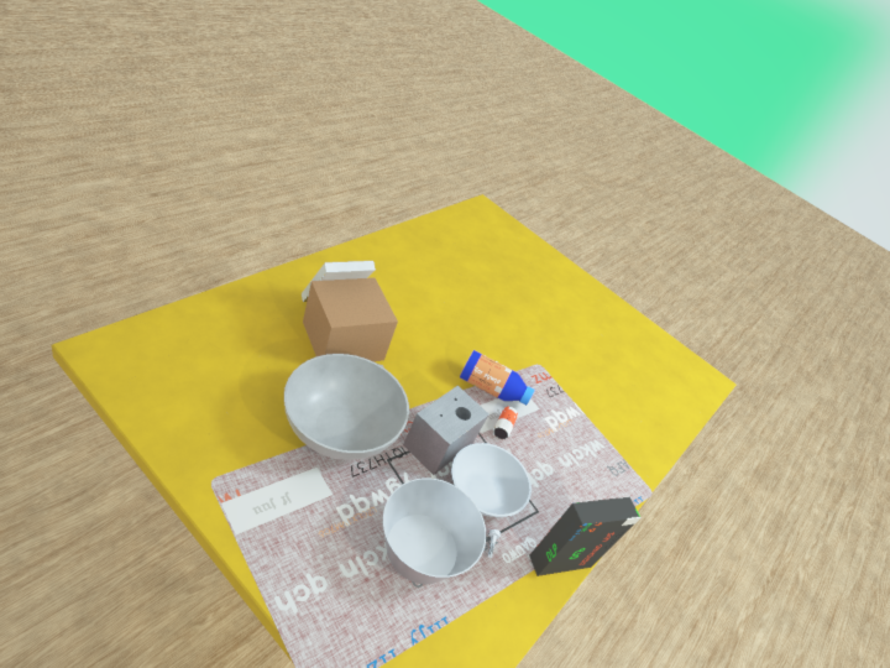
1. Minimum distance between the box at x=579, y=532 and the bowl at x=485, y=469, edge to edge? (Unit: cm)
5
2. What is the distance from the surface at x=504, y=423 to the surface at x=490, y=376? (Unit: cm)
8
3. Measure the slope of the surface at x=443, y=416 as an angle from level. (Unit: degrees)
0
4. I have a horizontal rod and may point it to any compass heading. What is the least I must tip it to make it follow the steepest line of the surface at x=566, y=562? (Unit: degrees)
90
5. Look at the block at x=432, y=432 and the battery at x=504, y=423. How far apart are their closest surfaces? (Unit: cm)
4
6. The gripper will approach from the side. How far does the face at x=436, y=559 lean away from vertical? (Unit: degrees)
90
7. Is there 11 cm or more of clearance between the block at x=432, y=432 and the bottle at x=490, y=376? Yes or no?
no
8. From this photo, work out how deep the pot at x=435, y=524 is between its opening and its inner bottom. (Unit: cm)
6
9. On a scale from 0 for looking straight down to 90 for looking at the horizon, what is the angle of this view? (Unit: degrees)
49
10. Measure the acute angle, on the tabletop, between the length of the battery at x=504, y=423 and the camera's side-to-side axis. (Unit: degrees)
67
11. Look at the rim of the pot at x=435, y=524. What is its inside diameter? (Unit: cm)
13
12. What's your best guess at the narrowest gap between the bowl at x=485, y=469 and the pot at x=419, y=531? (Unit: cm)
2
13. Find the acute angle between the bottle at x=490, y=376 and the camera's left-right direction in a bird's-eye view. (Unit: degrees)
23
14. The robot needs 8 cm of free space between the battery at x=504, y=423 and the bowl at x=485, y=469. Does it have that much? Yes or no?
no
